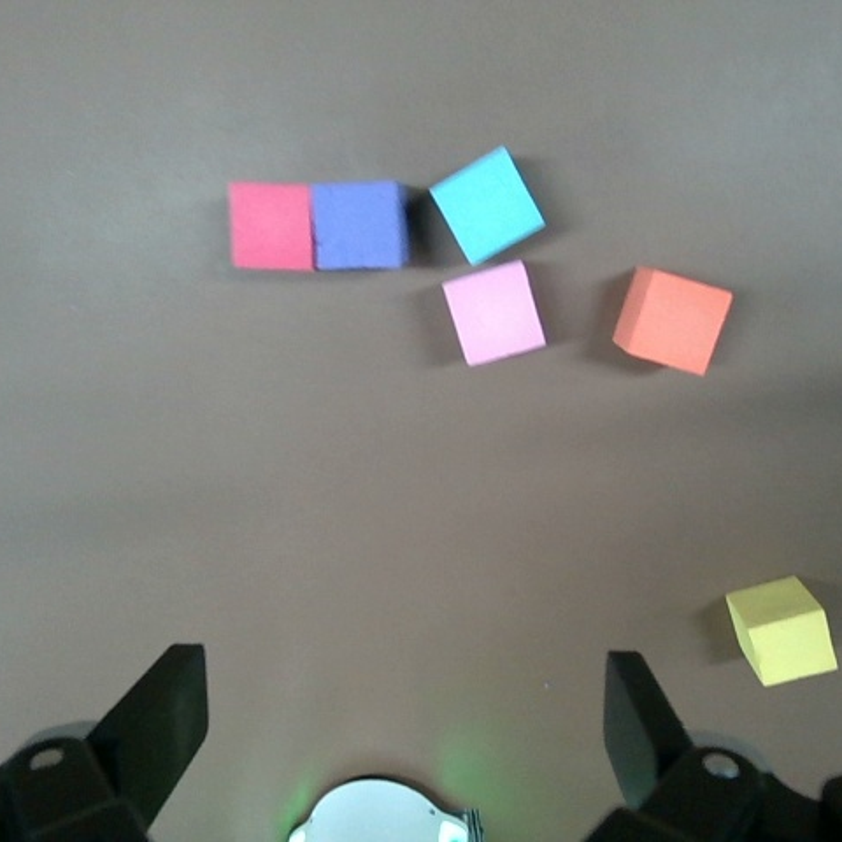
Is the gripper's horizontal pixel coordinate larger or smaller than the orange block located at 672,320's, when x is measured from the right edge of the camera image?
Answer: larger
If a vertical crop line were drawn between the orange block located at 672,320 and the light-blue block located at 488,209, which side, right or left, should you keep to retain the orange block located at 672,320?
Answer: right
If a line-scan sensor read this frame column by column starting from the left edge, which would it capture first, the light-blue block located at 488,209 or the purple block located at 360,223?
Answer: the purple block
